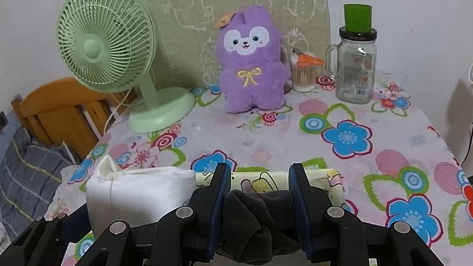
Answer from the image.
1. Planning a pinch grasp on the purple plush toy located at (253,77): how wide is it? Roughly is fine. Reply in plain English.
12 cm wide.
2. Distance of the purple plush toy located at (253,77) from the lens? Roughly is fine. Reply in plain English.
About 41 cm.
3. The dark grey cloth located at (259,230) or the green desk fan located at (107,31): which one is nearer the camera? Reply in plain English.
Should be the dark grey cloth.
